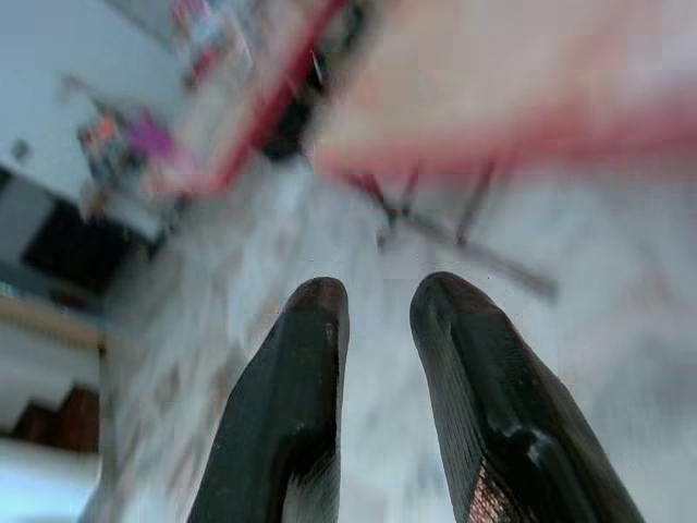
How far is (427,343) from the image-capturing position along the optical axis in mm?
90

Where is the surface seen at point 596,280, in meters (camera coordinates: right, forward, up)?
(0.493, 0.888, -0.035)

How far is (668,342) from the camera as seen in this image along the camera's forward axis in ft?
2.52

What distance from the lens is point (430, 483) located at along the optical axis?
0.92 m

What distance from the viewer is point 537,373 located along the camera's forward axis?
0.207 feet

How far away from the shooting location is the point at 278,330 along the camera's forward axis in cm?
7.4

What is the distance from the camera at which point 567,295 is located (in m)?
0.91

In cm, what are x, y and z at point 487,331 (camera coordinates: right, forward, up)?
(2.1, 7.0, -1.1)

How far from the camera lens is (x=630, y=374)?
78.1 cm

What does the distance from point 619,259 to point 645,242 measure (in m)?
0.06

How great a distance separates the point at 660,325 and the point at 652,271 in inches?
4.13

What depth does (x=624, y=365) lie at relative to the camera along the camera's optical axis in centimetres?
79.2

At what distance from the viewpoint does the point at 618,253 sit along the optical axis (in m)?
0.88

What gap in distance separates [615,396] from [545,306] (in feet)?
0.72

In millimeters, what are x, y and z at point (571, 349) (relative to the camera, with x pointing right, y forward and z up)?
(428, 860, -167)
